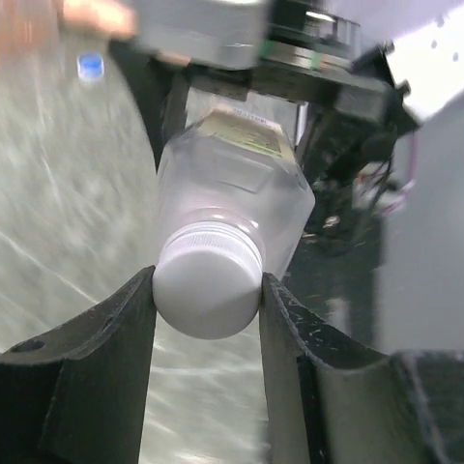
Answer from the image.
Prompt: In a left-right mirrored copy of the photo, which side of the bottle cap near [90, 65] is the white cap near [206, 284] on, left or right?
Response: left

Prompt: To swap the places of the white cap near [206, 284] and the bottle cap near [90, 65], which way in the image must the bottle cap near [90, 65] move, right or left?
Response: right

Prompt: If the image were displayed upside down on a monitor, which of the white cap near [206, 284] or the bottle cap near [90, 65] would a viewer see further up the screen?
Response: the white cap

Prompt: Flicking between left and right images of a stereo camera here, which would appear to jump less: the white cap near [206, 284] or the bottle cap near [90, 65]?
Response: the bottle cap

